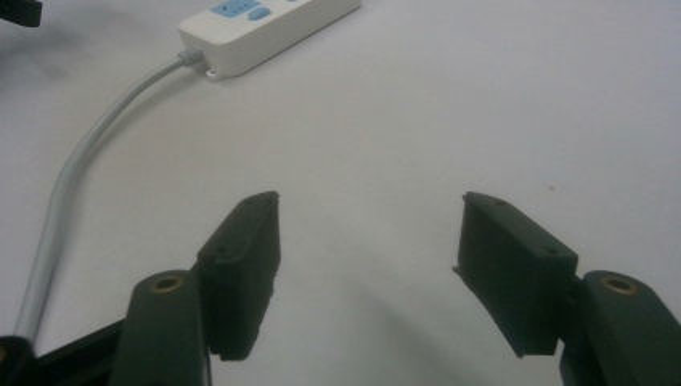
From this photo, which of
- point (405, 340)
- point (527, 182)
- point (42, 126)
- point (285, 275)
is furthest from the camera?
point (42, 126)

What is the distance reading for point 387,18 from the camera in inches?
12.78

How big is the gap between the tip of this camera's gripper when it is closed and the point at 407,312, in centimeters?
6.0

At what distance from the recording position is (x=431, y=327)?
0.143 m

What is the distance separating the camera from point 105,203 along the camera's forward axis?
0.203 m

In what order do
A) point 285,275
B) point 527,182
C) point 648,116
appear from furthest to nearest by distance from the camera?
point 648,116, point 527,182, point 285,275

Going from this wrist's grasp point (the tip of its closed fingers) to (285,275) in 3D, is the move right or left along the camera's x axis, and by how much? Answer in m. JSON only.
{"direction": "left", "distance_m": 0.035}

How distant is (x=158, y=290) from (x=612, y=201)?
0.204 meters

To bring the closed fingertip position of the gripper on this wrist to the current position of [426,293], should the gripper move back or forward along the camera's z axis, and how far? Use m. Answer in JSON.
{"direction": "forward", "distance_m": 0.040}

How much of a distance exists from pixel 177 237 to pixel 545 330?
169 millimetres

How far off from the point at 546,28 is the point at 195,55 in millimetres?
287

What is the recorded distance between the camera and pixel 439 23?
0.310m

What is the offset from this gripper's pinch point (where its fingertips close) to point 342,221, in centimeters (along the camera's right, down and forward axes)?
(-0.7, 0.8, 6.8)

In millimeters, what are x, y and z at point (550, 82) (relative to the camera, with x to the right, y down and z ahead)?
(146, -76, 241)

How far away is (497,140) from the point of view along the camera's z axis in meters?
0.209

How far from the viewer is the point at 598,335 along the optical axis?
57 millimetres

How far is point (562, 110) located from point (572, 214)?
8.5cm

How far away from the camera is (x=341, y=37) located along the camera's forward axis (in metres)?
0.306

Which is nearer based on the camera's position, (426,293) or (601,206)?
(426,293)

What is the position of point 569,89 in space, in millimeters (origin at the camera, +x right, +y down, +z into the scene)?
(155, -70, 235)

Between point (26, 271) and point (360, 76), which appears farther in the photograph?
point (360, 76)

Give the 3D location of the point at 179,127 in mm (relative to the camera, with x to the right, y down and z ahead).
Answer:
(-112, -45, 243)

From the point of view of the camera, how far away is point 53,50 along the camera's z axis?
343 mm

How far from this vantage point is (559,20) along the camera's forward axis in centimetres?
29.5

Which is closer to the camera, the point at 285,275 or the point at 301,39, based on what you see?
the point at 285,275

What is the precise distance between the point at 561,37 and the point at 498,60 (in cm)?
6.3

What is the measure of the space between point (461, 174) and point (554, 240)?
125 mm
